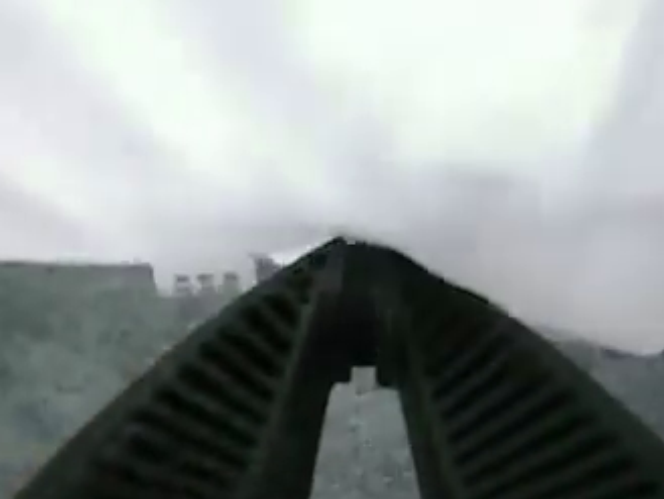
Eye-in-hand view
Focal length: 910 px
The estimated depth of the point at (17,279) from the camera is 0.158 m.
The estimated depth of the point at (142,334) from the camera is 0.160 m.
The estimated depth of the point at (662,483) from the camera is 0.088 m.
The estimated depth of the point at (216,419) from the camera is 0.100 m.
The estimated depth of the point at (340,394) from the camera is 0.160 m.
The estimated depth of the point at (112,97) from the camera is 0.128 m.
